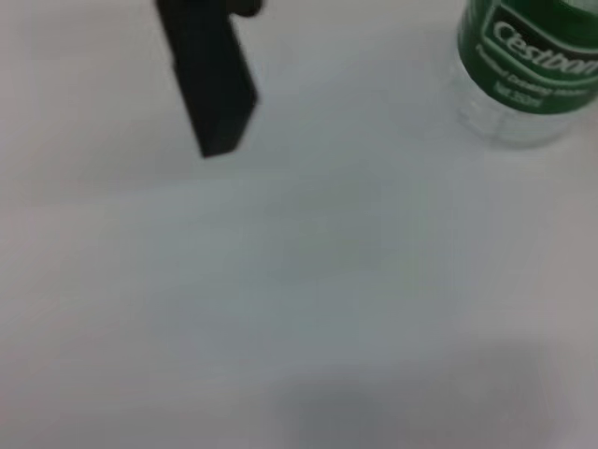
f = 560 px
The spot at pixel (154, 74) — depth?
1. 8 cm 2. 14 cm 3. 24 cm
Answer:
3
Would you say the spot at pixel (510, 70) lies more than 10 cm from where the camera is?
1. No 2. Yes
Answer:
2
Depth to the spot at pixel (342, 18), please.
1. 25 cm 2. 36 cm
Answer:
1
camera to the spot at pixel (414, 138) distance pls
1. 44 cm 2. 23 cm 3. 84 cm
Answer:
2
